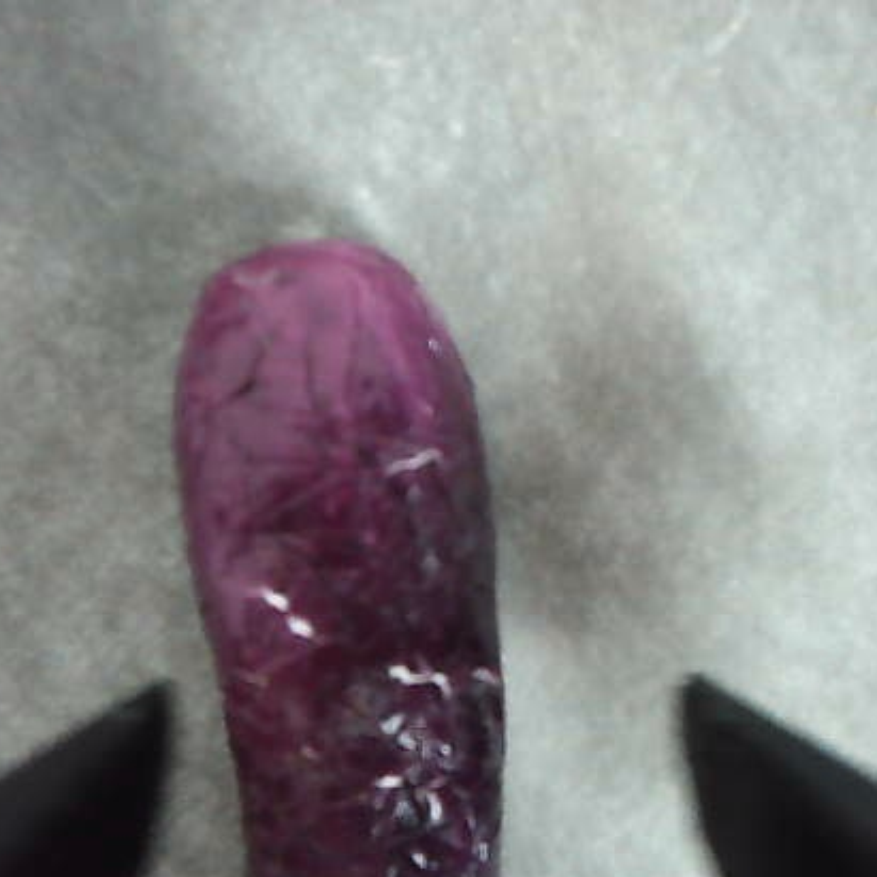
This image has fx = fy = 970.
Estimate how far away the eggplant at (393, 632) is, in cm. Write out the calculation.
Real span ≈ 3.5 cm
Endpoints: (215, 652), (495, 621)
Apparent span = √((495 - 215)² + (652 - 621)²) = 282 px
Distance from the camera = focal length × real span / apparent span = 970 × 3.5 / 282 = 12.0 cm
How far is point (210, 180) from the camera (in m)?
0.146
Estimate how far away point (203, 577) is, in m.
0.113
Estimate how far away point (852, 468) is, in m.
0.155
